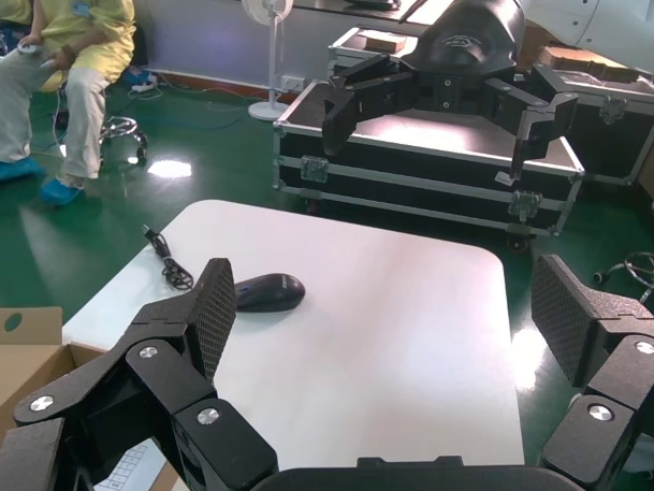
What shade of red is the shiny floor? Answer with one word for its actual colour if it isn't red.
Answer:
Green
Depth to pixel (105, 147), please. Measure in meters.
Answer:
2.74 meters
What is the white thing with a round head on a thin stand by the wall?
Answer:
A standing fan
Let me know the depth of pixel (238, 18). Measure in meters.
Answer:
3.30 meters
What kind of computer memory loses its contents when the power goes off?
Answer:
RAM, or volatile memory
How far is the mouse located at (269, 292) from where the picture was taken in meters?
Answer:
0.65 meters
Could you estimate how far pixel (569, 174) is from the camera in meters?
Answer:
1.76 meters
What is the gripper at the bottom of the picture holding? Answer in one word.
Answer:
Nothing
